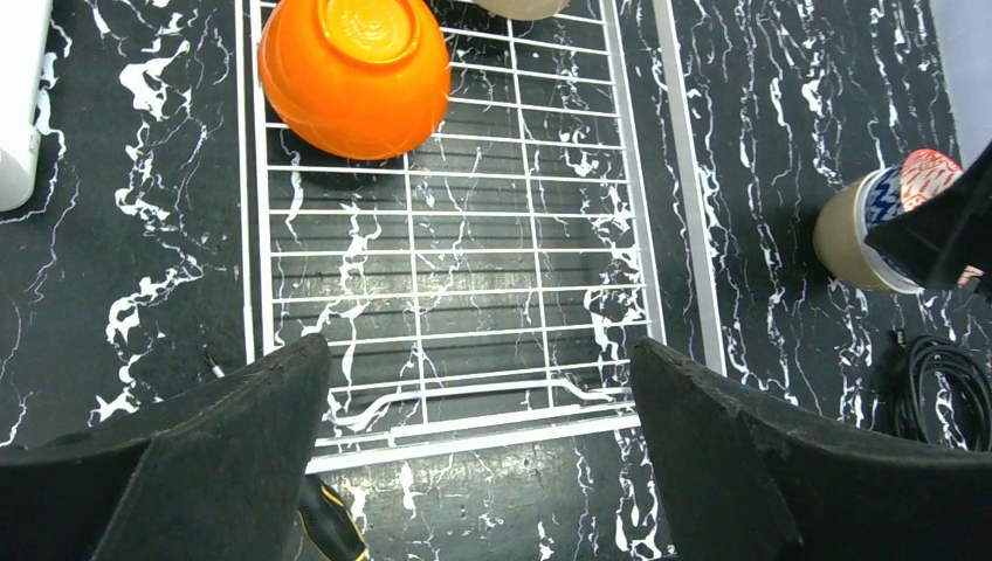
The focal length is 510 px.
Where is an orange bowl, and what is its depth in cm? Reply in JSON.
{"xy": [352, 53], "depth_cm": 26.1}
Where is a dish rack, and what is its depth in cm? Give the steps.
Pixel: (456, 254)
Edge pixels: (246, 238), (646, 221)
Span in pixels = sqrt((646 - 246)^2 + (238 - 221)^2) = 400 px
Real span: about 30.8 cm
Distance = focal length * real span / span in pixels = 510 * 30.8 / 400 = 39.3 cm
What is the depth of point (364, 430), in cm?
33.2
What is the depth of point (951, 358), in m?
0.531
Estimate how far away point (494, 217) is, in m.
0.386
